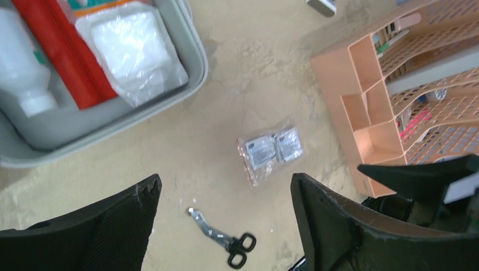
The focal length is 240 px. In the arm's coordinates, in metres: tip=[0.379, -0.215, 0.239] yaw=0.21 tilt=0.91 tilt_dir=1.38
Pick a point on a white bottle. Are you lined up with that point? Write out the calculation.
White bottle: pixel (24, 73)
Going straight down, the gripper lands at: (166, 151)
Error right in the image ~ -0.143 m
Error up in the image ~ 0.085 m
Image right, in the arm's axes = (cos(yaw), sin(yaw)) = (cos(0.21), sin(0.21)) = (0.978, 0.208)
Image up, in the arm's axes = (-sin(yaw), cos(yaw)) = (-0.208, 0.978)
Move = error right * image right + error up * image up = -0.143 * (0.978, 0.208) + 0.085 * (-0.208, 0.978) = (-0.158, 0.053) m
Target = tip + move = (0.379, -0.215) + (-0.158, 0.053) = (0.221, -0.162) m
Distance to move = sqrt((-0.158)**2 + 0.053**2) = 0.167 m
Lined up (within 0.02 m)? 0.167 >= 0.02, so no
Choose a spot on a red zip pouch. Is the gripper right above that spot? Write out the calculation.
Red zip pouch: pixel (70, 56)
Going straight down, the gripper lands at: (166, 151)
Error right in the image ~ -0.110 m
Error up in the image ~ 0.114 m
Image right, in the arm's axes = (cos(yaw), sin(yaw)) = (cos(0.21), sin(0.21)) = (0.978, 0.208)
Image up, in the arm's axes = (-sin(yaw), cos(yaw)) = (-0.208, 0.978)
Move = error right * image right + error up * image up = -0.110 * (0.978, 0.208) + 0.114 * (-0.208, 0.978) = (-0.131, 0.089) m
Target = tip + move = (0.379, -0.215) + (-0.131, 0.089) = (0.248, -0.126) m
Distance to move = sqrt((-0.131)**2 + 0.089**2) = 0.158 m
Lined up (within 0.02 m)? 0.158 >= 0.02, so no
